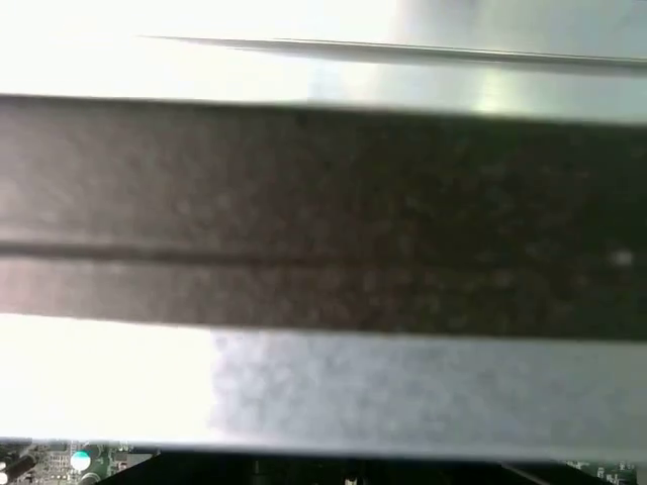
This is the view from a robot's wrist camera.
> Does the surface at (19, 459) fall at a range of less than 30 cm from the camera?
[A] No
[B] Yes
B
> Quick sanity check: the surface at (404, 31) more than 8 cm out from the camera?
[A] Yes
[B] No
A
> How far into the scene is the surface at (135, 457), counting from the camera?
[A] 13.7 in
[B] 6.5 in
B
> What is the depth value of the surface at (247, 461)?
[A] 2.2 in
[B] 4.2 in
B
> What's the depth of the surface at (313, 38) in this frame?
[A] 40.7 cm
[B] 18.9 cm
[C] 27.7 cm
B
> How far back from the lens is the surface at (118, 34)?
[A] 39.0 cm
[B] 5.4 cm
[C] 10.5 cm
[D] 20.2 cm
D
